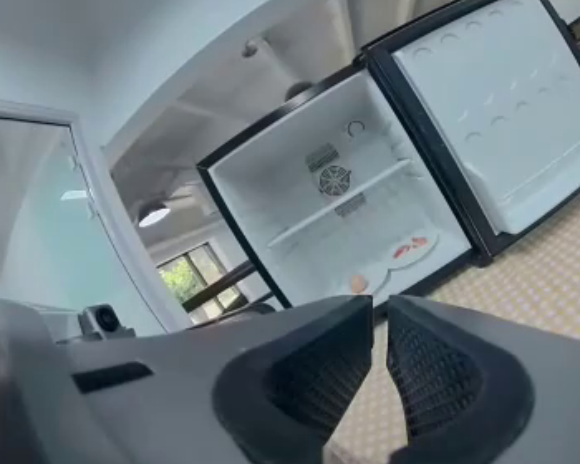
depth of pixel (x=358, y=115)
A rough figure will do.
~24 inches.
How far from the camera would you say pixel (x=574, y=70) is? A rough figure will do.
~8 inches.
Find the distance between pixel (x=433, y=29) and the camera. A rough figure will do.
~11 inches.
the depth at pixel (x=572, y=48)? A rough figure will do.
~7 inches.
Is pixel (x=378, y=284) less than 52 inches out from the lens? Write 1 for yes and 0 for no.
1
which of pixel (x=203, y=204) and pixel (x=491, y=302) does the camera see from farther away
Pixel (x=203, y=204).
